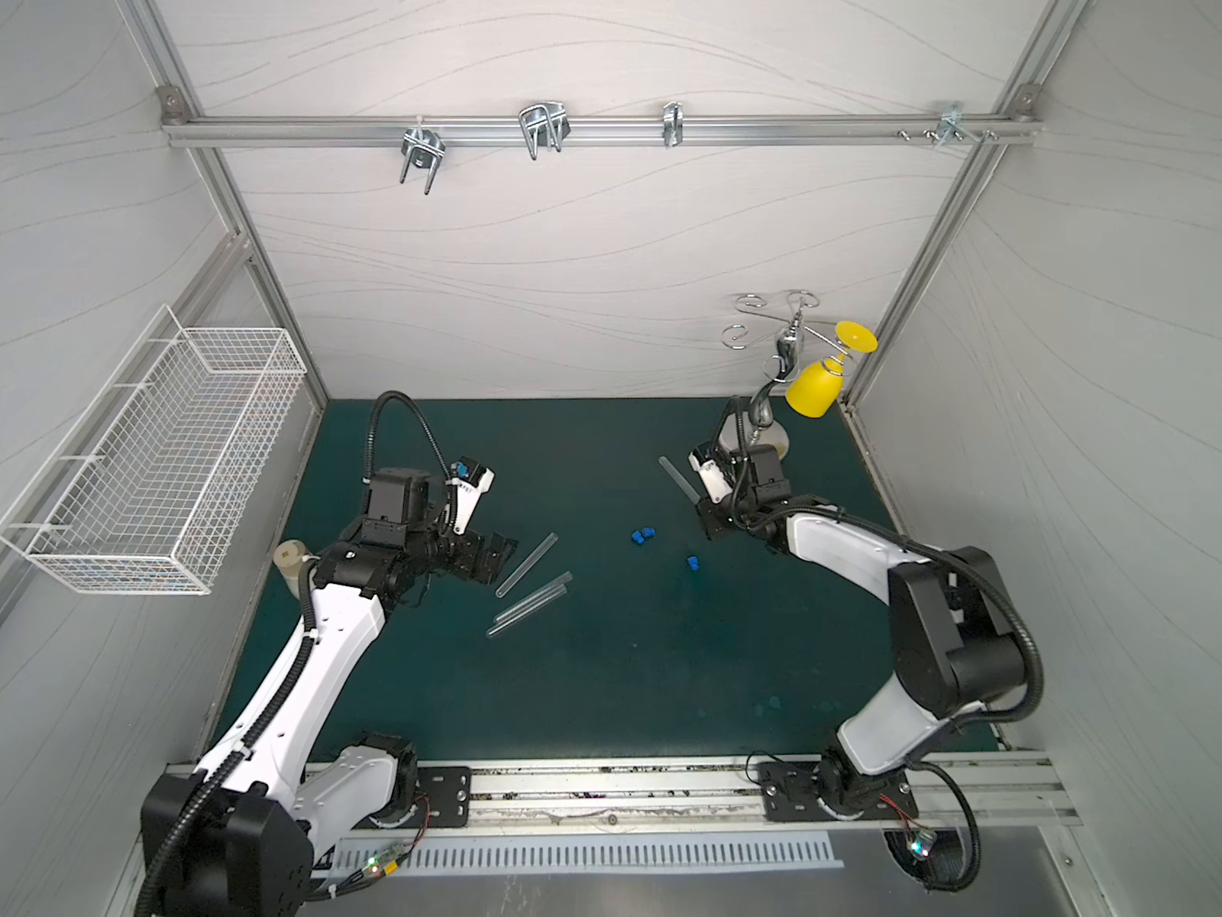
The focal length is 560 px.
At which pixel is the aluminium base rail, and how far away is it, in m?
(1035, 823), 0.737 m
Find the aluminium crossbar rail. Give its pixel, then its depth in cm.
(884, 129), 83.0 cm
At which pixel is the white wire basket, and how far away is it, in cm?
(171, 453), 72.7 cm
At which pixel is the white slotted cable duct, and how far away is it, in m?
(417, 856), 0.709 m
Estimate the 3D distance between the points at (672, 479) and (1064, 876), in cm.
72.1
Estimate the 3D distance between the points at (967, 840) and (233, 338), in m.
1.179
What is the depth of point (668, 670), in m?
0.867
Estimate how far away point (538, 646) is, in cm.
89.6
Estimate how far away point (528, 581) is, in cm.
95.0
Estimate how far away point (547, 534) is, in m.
1.000
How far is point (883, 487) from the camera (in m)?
1.141
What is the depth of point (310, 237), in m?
0.975
